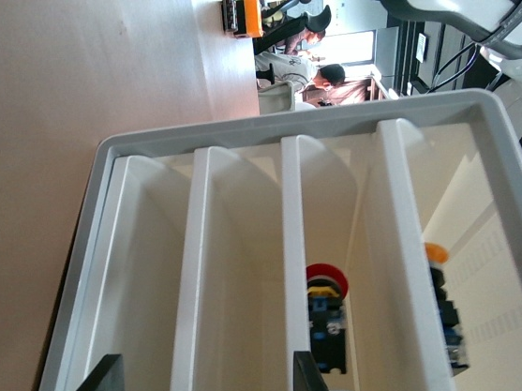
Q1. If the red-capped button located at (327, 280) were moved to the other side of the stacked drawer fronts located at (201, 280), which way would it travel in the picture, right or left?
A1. left

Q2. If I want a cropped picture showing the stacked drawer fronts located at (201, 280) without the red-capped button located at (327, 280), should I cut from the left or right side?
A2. right

